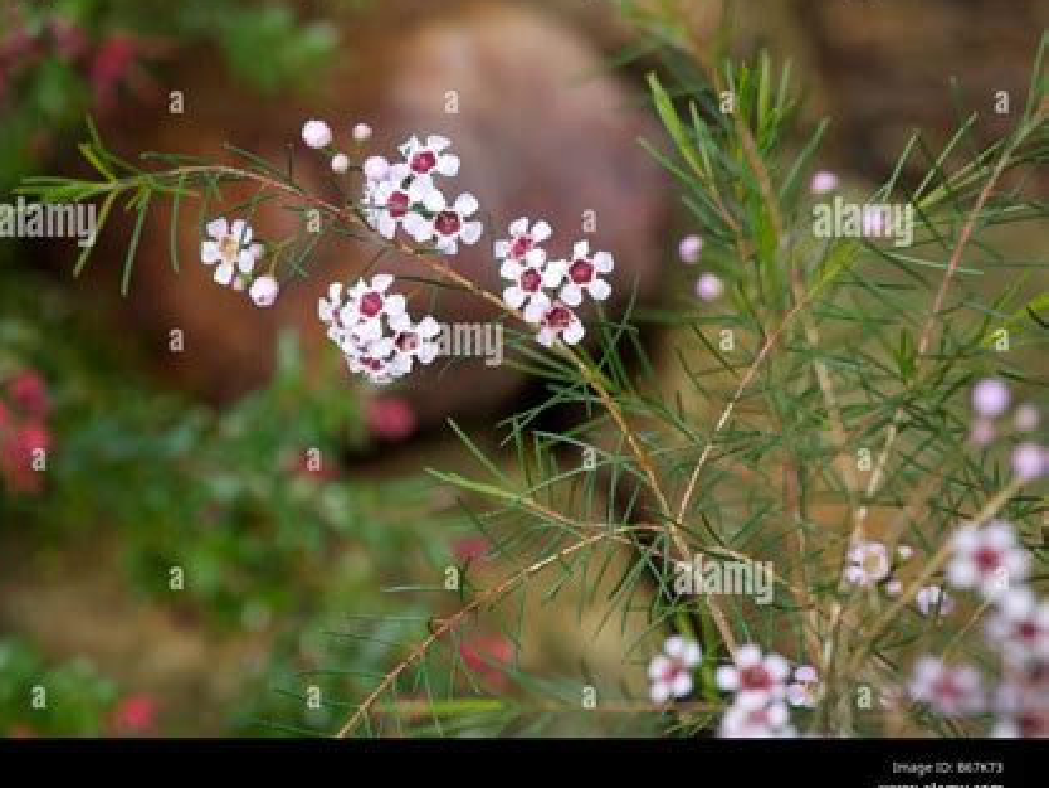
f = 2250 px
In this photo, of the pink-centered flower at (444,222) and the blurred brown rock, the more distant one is the blurred brown rock.
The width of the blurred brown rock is twenty-eight centimetres.
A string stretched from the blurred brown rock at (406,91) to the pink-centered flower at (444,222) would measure sixty centimetres.
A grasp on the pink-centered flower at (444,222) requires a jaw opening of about two centimetres.
